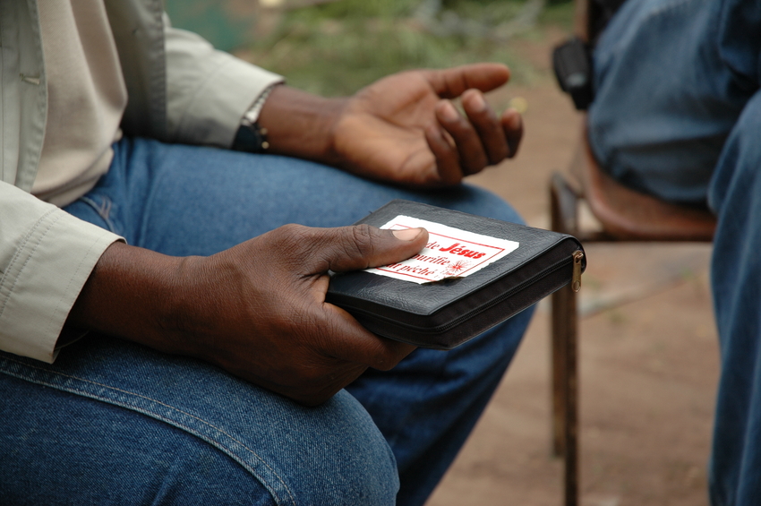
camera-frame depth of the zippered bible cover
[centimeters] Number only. 57.7
